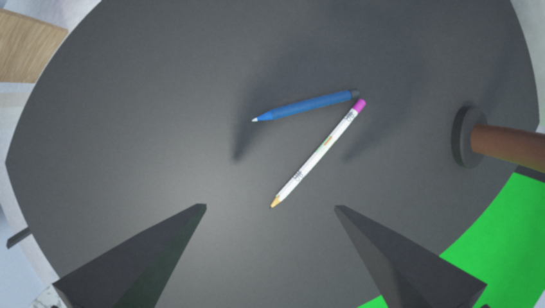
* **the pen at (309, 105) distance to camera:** 16.7 centimeters.
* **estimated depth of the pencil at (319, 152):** 17.7 centimeters.
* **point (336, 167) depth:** 18.8 centimeters.
